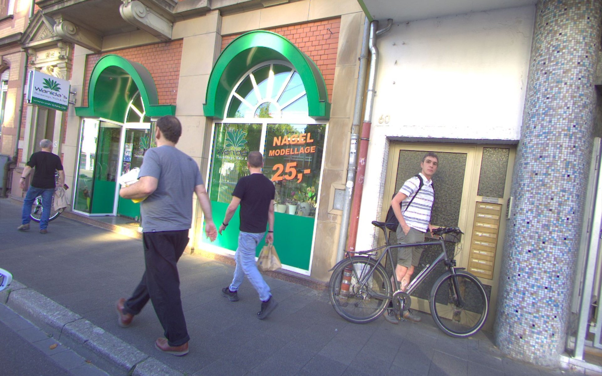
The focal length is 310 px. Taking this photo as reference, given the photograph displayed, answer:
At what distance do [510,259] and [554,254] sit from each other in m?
0.44

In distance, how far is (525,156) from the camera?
10.5ft

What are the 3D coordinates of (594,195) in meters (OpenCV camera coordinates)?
(3.03, -0.01, 3.20)

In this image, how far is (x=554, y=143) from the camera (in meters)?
3.02

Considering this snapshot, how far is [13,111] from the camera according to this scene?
31.6 feet

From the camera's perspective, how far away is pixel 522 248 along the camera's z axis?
3.15m

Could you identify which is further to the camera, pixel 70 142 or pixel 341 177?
pixel 70 142

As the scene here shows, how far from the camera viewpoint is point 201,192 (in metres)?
2.75

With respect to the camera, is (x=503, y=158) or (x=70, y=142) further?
(x=70, y=142)

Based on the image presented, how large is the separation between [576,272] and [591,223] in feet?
1.70

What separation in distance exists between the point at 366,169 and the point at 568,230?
2199mm

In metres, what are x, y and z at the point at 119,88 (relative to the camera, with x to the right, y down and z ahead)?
(-4.28, -2.43, 7.25)

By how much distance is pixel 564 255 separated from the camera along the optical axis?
9.74 feet

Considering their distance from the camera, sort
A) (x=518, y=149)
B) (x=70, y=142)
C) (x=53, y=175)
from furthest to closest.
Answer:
(x=70, y=142) → (x=53, y=175) → (x=518, y=149)

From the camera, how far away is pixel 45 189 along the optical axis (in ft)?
19.0

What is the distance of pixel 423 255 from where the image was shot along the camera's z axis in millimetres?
3902

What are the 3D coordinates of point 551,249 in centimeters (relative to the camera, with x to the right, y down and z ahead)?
(242, 49, 300)

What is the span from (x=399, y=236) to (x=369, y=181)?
0.90 m

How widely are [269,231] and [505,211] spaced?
285cm

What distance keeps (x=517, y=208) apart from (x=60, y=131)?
10.1m

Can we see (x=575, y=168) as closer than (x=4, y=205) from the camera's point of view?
Yes

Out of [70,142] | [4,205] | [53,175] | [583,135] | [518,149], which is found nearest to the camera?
[583,135]

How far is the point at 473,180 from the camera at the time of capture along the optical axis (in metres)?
3.90
